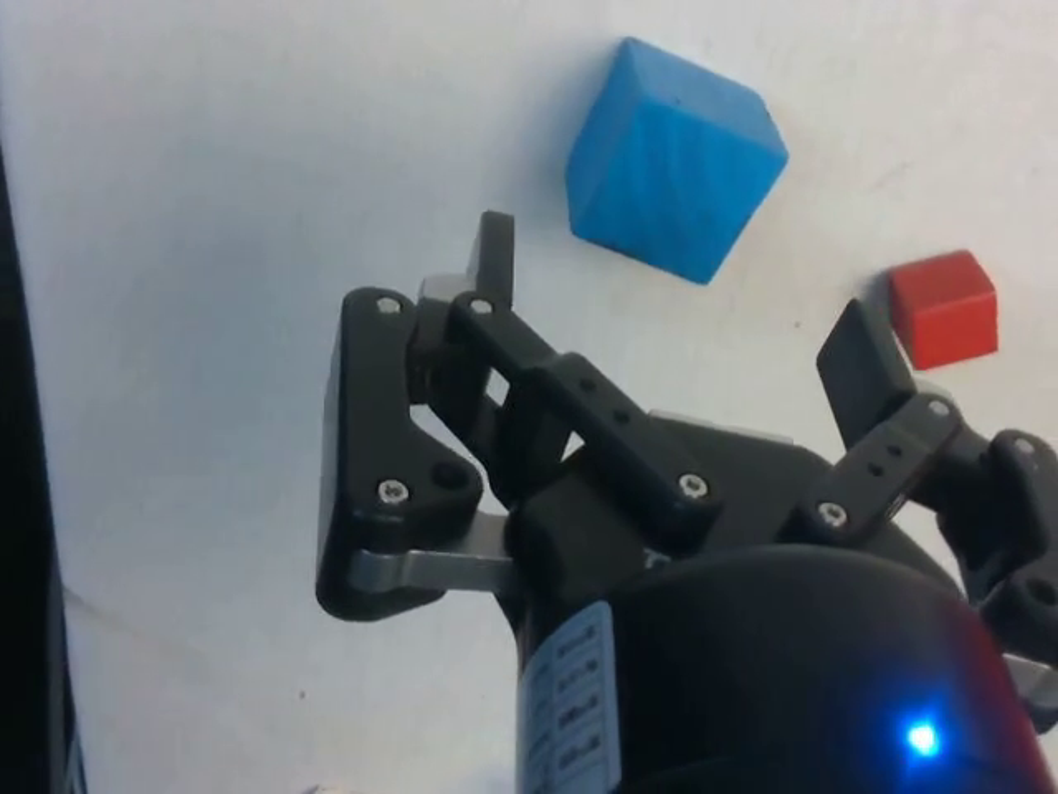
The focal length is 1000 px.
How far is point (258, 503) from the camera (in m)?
0.46
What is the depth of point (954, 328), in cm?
36.3
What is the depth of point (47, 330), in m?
0.40
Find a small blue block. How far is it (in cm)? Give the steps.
Location: (678, 157)
Endpoints: (634, 257), (714, 75)
Apparent size = sqrt((714 - 634)^2 + (257 - 75)^2) = 199 px
Real size: about 6.5 cm
Distance = focal length * real size / apparent size = 1000 * 6.5 / 199 = 32.7 cm
